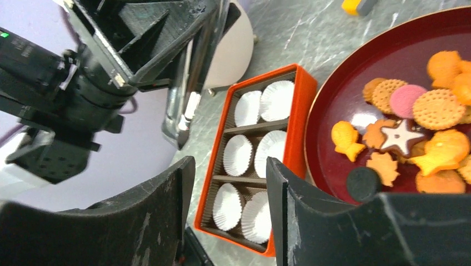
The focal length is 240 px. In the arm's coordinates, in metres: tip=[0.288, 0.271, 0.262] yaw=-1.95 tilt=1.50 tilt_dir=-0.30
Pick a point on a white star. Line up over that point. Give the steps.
White star: at (399, 135)
Spot straight below the gripper: (381, 225)
Gap right in the picture: about 0.059 m
Gap up in the picture: about 0.089 m
Picture right, in the arm's axes = (cos(yaw), sin(yaw)) = (cos(-1.95), sin(-1.95)) = (-0.370, -0.929)
Picture up, in the arm's axes = (-sin(yaw), cos(yaw)) = (0.929, -0.370)
Move = gap right * picture right + gap up * picture up = 0.059 * (-0.370, -0.929) + 0.089 * (0.929, -0.370) = (0.061, -0.088) m
Goal = tip + move = (0.288, 0.271) + (0.061, -0.088) = (0.349, 0.183) m
Distance to move = sqrt(0.061^2 + (-0.088)^2) = 0.107 m
Lined up before moving (within 0.02 m)? 0.107 >= 0.02, so no
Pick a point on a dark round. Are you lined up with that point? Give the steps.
Dark round: at (364, 181)
Spot straight below the gripper: (381, 225)
Gap right in the picture: about 0.002 m
Gap up in the picture: about 0.050 m
Picture right, in the arm's axes = (cos(yaw), sin(yaw)) = (cos(-1.95), sin(-1.95)) = (-0.370, -0.929)
Picture up, in the arm's axes = (-sin(yaw), cos(yaw)) = (0.929, -0.370)
Move = gap right * picture right + gap up * picture up = 0.002 * (-0.370, -0.929) + 0.050 * (0.929, -0.370) = (0.046, -0.020) m
Goal = tip + move = (0.288, 0.271) + (0.046, -0.020) = (0.334, 0.251) m
Distance to move = sqrt(0.046^2 + (-0.020)^2) = 0.050 m
Lined up (within 0.02 m)? 0.050 >= 0.02, so no
